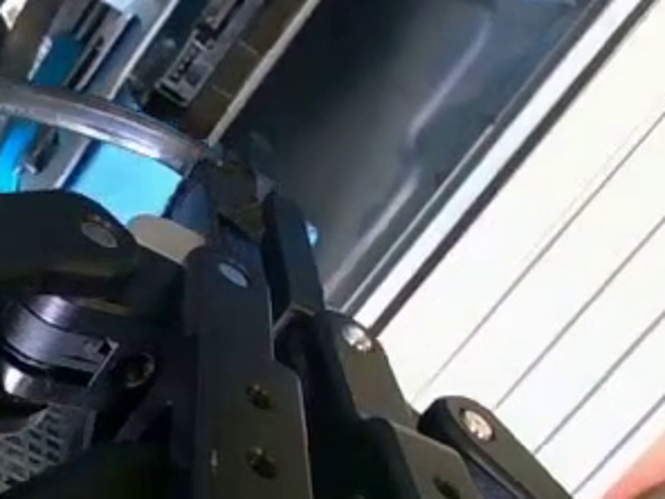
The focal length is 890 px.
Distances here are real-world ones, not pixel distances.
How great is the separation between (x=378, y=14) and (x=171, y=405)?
20.4 centimetres

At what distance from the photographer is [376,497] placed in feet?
0.307

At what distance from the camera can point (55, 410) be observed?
0.104 meters

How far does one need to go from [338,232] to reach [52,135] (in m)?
0.074

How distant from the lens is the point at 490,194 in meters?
0.193

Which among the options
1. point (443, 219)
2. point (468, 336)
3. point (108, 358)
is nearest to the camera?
point (108, 358)

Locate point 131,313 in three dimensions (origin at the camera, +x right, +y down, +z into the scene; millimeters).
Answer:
(-25, 8, 108)

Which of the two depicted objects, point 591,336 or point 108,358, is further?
point 591,336

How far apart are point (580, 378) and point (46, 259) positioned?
0.387m

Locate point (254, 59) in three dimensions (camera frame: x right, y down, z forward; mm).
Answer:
(-16, -39, 182)

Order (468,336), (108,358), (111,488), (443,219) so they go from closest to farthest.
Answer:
(111,488) < (108,358) < (443,219) < (468,336)

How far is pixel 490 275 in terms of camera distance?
411 millimetres

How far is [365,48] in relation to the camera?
26.9cm

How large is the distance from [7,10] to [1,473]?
0.129 m

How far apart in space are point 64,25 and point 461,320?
0.811ft

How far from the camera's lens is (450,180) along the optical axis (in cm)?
19.8

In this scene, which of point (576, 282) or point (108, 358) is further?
point (576, 282)

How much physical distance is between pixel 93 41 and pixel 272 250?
0.114 meters

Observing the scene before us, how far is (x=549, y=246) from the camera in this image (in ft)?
1.358

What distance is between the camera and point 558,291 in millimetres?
425

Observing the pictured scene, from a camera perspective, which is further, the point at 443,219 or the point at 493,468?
the point at 443,219

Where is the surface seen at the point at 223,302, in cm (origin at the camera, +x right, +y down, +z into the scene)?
(-1.4, 0.7, 11.2)

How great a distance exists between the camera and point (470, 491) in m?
0.095
